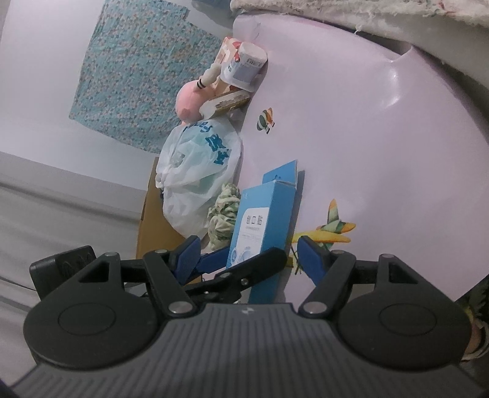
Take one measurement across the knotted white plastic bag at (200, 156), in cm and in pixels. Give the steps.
Real span ≈ 20.3 cm
Edges: (168, 221), (220, 117)
Span in pixels = sqrt((220 - 168)^2 + (221 - 117)^2) = 116 px
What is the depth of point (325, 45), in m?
0.198
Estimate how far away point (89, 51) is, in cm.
136.8
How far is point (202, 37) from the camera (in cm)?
159.4
